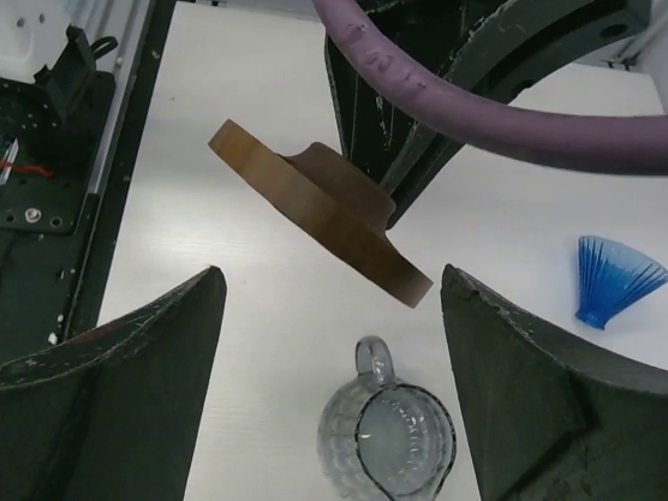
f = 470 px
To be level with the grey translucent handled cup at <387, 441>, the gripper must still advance 4 cm.
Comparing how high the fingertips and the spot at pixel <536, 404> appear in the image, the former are higher.
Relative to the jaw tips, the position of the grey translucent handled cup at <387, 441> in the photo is lower.
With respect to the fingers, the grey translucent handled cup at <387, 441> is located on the right.
